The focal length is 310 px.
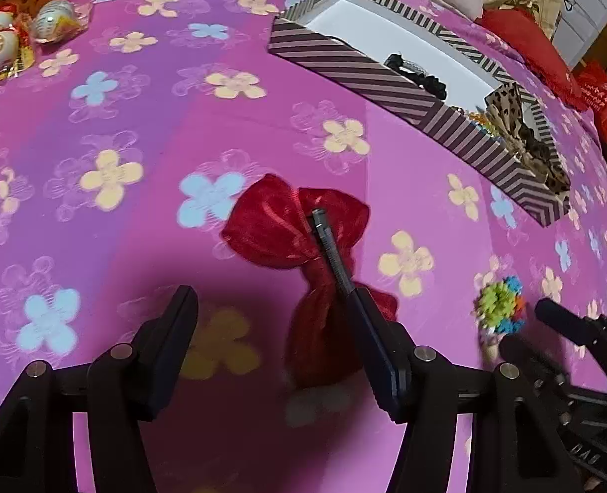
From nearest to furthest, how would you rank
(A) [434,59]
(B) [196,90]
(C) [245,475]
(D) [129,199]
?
1. (C) [245,475]
2. (D) [129,199]
3. (B) [196,90]
4. (A) [434,59]

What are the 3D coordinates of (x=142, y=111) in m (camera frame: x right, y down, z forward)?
(-0.106, -0.089, 0.169)

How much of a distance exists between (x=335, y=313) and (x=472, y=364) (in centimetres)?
11.0

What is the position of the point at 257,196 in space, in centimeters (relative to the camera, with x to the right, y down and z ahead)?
(-2.3, -2.5, 15.4)

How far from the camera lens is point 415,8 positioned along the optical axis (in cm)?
40.9

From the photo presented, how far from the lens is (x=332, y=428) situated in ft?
0.43

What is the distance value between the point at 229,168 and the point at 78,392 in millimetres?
142

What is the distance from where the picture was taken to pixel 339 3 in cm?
31.4

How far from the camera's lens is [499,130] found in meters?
0.26

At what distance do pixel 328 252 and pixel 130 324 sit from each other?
0.10 meters

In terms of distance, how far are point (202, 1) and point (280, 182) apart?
246mm

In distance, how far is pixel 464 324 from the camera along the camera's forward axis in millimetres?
175

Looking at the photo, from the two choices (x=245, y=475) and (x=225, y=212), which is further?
(x=225, y=212)

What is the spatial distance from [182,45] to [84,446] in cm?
29.3

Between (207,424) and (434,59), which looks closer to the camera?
(207,424)

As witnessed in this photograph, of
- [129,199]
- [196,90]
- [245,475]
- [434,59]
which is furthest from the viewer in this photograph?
[434,59]

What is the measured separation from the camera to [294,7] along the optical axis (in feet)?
0.70

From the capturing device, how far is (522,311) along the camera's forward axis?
0.20 metres

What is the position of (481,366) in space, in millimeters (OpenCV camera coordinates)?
(119, 81, 167)

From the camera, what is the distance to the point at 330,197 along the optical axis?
0.532ft

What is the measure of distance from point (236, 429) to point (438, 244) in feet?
0.53

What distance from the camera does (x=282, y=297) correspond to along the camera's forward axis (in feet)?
0.49

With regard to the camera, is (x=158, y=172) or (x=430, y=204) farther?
(x=430, y=204)
